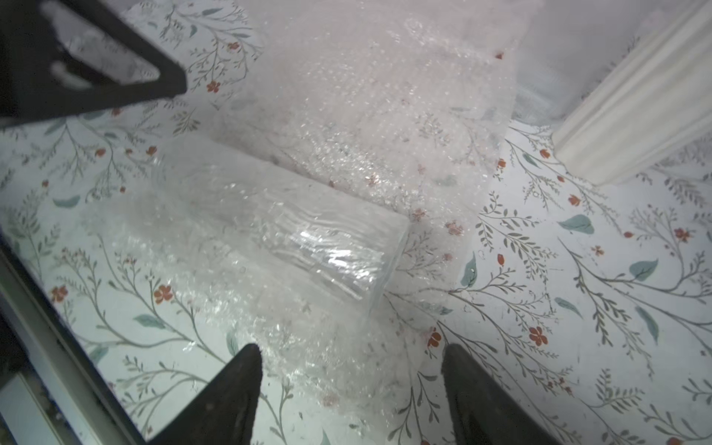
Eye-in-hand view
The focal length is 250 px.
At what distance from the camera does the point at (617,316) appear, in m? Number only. 0.212
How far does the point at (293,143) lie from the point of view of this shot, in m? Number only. 0.285
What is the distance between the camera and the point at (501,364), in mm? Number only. 199
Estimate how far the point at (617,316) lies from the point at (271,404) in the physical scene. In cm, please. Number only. 29.5
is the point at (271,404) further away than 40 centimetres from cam No.
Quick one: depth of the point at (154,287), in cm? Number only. 22.4
